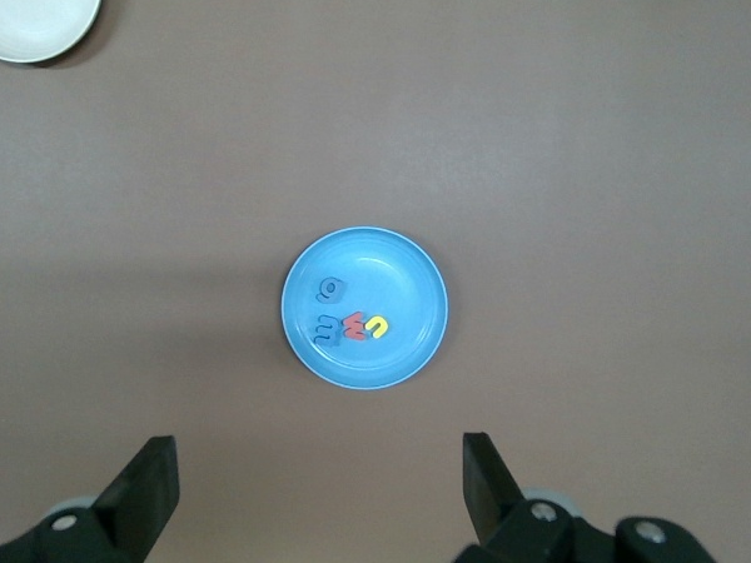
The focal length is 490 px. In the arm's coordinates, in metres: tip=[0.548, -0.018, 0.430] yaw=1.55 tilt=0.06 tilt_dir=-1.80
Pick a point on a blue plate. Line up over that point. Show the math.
Blue plate: at (366, 297)
Spot straight below the gripper: (361, 277)
Offset right in the image ≈ 0.005 m
Offset up in the image ≈ -0.024 m
Image right, in the arm's axes = (cos(yaw), sin(yaw)) = (cos(1.55), sin(1.55)) = (0.021, 1.000)
Image up, in the arm's axes = (-sin(yaw), cos(yaw)) = (-1.000, 0.021)
Move = offset right · image right + offset up · image up = 0.005 · (0.021, 1.000) + (-0.024) · (-1.000, 0.021) = (0.024, 0.004) m
New position = tip + move = (0.548, -0.018) + (0.024, 0.004) = (0.572, -0.014) m
Length of the move = √(0.024² + 0.004²) = 0.024 m
Lined up before moving (within 0.02 m)? 0.024 ≥ 0.02, so no
